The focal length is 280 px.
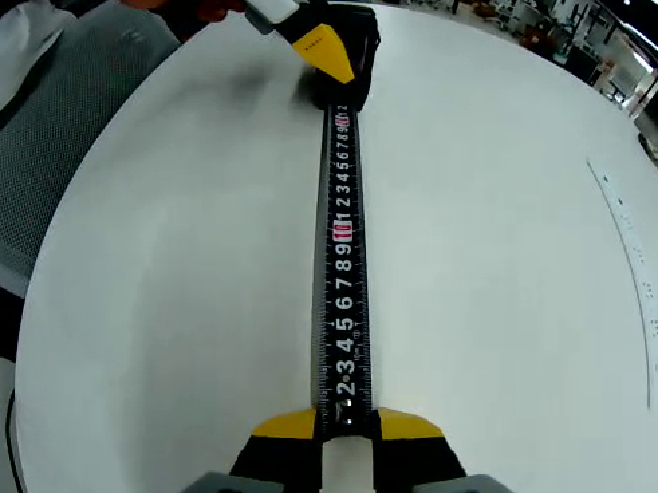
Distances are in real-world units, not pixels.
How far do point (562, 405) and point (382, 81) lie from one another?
0.320 meters

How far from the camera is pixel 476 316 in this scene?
0.473 feet

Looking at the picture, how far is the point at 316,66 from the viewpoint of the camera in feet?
0.551

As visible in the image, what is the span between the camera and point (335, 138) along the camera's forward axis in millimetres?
186

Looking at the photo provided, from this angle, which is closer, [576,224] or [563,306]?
[563,306]

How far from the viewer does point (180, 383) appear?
0.123 metres

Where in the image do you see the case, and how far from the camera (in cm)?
[357,56], 17.7 cm

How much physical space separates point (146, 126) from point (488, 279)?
1.046ft

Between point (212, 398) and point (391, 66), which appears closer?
point (212, 398)

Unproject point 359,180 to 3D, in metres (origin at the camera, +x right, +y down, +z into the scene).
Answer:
(0.018, -0.041, 0.171)

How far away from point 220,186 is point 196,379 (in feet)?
0.402

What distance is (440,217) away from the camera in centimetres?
17.4

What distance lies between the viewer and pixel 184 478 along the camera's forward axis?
0.098 metres

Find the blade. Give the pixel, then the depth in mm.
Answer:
(346, 268), 139 mm

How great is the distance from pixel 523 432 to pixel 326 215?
0.175 meters

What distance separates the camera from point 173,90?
25.1cm

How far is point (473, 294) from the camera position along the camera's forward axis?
0.494 ft

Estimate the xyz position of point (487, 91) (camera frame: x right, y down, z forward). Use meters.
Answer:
(0.185, -0.195, 0.269)

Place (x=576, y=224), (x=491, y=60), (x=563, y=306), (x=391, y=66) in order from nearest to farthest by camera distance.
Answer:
(x=563, y=306) → (x=576, y=224) → (x=391, y=66) → (x=491, y=60)
